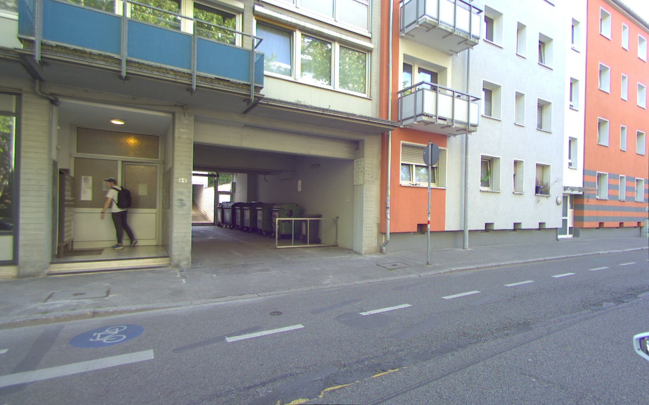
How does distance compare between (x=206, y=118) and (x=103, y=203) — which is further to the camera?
(x=103, y=203)

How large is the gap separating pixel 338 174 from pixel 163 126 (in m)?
5.53

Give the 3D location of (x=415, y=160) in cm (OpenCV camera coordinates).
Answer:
(304, -146, 1137)

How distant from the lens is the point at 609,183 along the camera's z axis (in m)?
18.5

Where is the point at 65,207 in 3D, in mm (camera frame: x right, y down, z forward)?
(-6557, 59, 8331)

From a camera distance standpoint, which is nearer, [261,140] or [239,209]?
[261,140]

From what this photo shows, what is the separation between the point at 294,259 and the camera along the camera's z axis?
8680mm

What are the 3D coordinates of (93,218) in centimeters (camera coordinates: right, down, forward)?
(-613, 34, 875)

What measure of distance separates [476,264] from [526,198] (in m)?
7.19

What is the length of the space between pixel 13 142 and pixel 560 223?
21139 millimetres

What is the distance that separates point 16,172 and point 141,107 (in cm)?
251

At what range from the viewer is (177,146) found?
7440mm

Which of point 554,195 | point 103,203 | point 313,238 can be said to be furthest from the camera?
point 554,195

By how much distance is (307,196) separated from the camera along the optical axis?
532 inches

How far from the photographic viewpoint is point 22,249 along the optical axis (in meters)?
6.14

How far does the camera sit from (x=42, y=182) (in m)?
6.29

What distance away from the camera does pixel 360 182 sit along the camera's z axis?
10.1 metres

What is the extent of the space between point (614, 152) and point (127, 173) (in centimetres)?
2384

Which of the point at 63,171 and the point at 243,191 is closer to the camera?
the point at 63,171

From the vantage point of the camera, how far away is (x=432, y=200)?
11380 millimetres

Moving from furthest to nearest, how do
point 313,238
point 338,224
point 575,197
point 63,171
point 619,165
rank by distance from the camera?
point 619,165 → point 575,197 → point 313,238 → point 338,224 → point 63,171

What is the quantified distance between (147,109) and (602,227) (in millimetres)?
22444

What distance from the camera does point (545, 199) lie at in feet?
49.5
